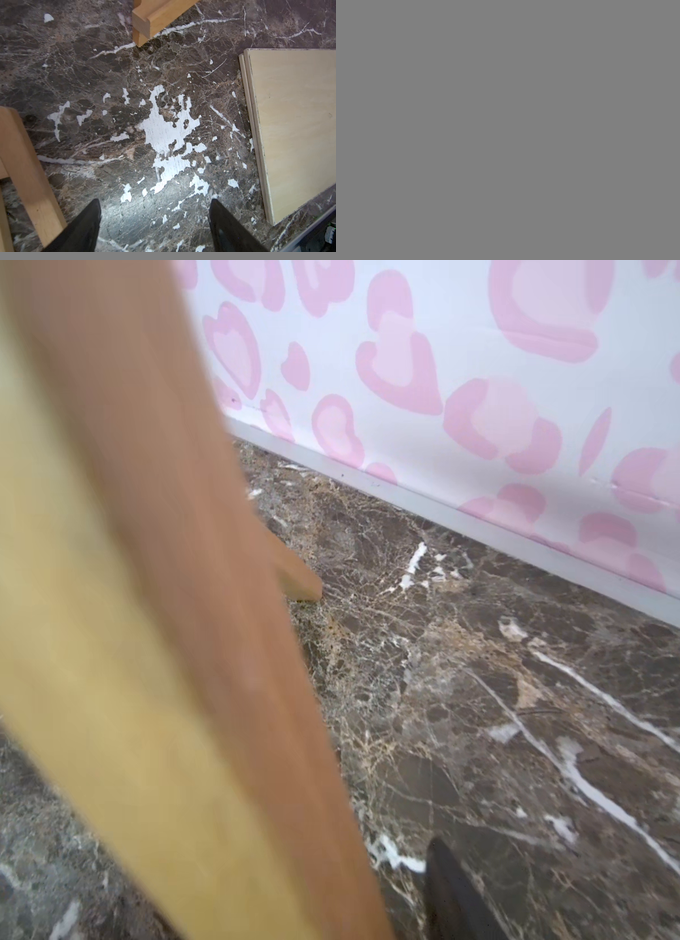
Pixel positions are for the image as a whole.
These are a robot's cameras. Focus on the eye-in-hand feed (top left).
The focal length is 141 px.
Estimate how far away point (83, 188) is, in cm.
16.4
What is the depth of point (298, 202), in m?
0.291
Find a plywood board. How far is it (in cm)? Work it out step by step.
Position in the image: (302, 122)
Edge pixels: (296, 49), (320, 193)
Size in pixels = √((320 - 296)² + (193 - 49)²) = 146 px
Actual size ≈ 31.2 cm
Distance from the camera = focal length · actual size / size in pixels = 141 · 31.2 / 146 = 30.1 cm
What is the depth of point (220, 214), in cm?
8.2
